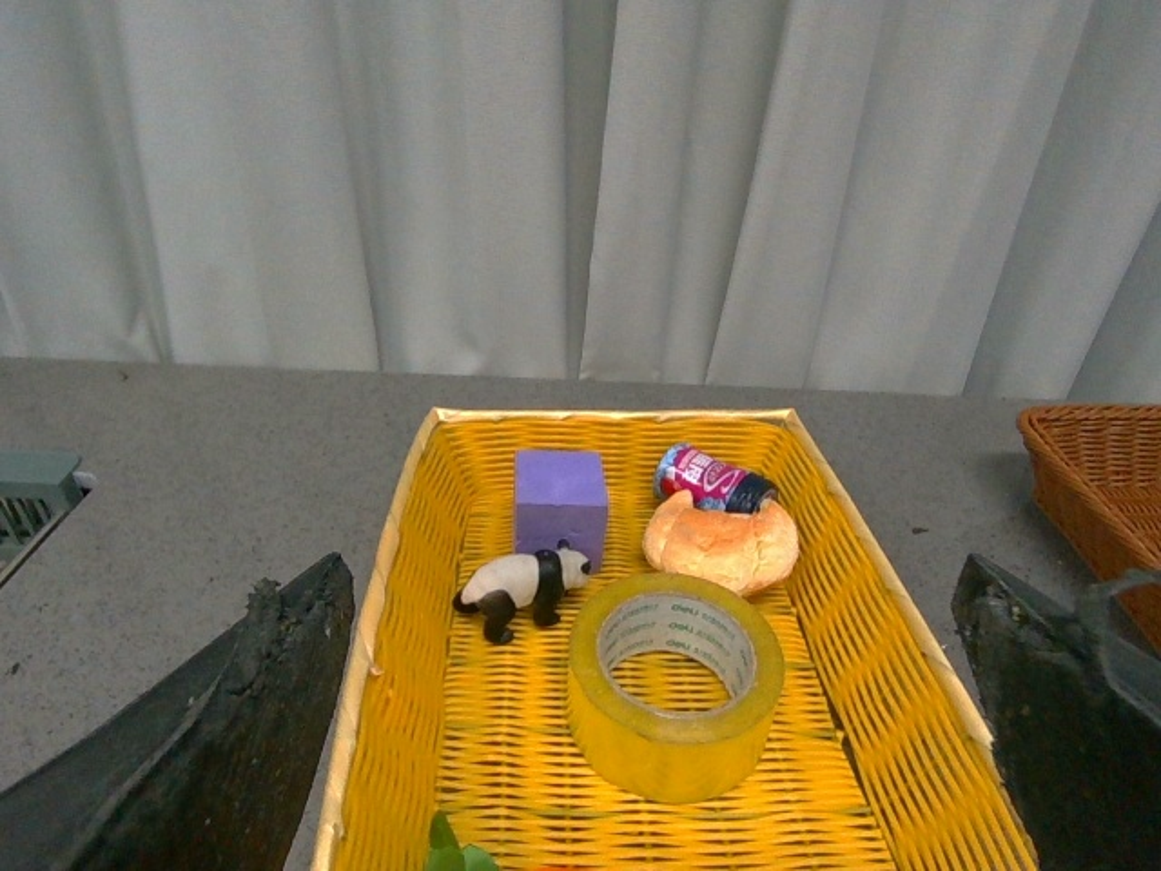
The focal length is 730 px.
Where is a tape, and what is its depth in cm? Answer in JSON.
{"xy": [672, 744], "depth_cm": 33.3}
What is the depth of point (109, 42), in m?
0.573
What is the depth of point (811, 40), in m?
0.539
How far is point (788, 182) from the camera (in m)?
0.599
